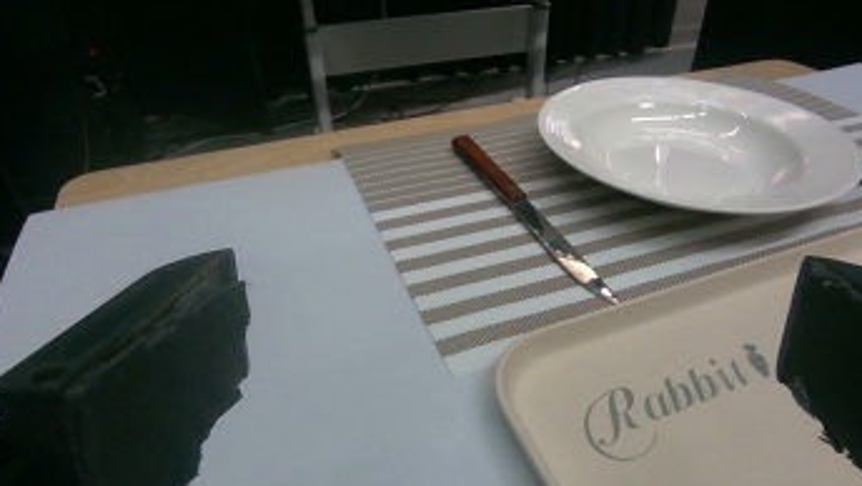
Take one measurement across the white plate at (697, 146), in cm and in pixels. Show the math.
Real size ≈ 20.5 cm
Edge pixels: (539, 119), (860, 172)
Apparent size = √((860 - 539)² + (172 - 119)²) = 325 px
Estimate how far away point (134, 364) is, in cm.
6.4
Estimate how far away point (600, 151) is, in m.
0.405
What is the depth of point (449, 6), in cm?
203.9
